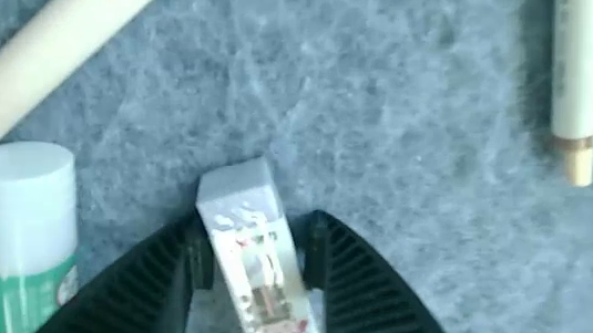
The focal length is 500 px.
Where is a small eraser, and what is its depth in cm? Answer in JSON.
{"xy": [255, 276], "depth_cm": 10.3}
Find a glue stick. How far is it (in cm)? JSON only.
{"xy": [22, 231], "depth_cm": 9.9}
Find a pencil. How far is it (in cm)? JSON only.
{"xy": [573, 20], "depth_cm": 9.6}
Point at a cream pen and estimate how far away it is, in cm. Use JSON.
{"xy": [73, 20], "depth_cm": 9.2}
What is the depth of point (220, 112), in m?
0.109
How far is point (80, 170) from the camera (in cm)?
11.3
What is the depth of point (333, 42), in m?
0.104
